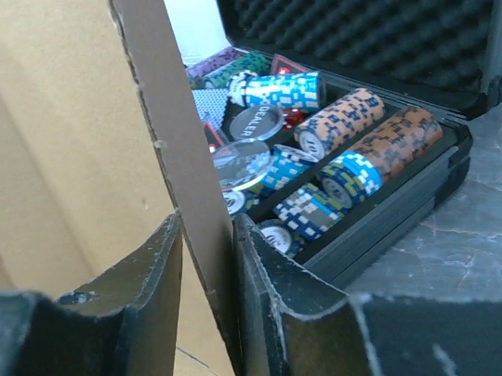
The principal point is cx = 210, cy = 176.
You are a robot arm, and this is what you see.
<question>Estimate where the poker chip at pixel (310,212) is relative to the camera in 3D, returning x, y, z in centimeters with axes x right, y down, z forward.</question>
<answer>(6.5, 2.4, 26.5)</answer>
